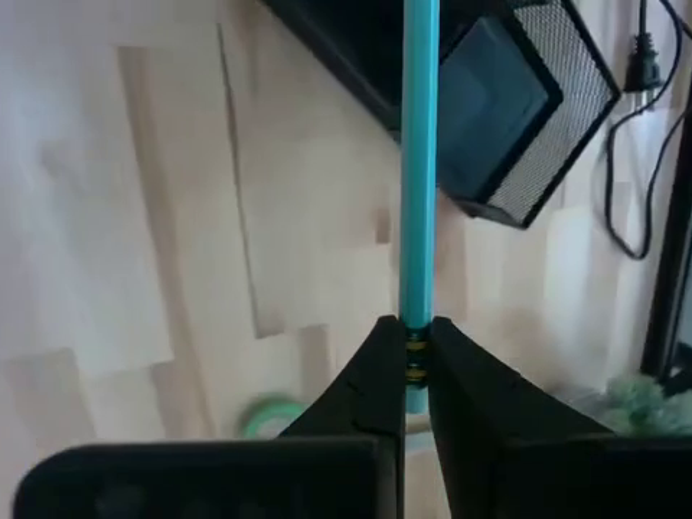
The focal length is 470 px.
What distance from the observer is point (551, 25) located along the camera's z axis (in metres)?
0.25

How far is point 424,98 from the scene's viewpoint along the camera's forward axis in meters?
0.09

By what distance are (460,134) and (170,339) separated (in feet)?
0.66

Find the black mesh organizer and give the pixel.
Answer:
(498, 101)

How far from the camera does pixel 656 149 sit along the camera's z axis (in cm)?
35.4

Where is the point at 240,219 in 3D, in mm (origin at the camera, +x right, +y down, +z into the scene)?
(-55, -21, 251)

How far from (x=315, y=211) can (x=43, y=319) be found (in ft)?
0.46

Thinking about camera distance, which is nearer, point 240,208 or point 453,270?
point 240,208

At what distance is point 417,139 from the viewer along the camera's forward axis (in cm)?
9.2

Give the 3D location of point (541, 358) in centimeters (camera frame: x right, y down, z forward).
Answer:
(16.1, 8.1, 37.5)

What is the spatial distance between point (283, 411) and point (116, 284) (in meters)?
0.12

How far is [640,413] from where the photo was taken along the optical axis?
321mm

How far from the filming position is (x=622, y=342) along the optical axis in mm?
412

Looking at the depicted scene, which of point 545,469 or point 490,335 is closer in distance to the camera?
point 545,469

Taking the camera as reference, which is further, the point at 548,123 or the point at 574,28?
the point at 548,123

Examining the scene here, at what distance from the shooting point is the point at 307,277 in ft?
0.90

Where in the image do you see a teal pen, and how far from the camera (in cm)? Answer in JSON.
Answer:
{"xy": [420, 159], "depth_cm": 9.3}

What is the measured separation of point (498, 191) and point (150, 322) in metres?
0.22

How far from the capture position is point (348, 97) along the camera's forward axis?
0.25 m
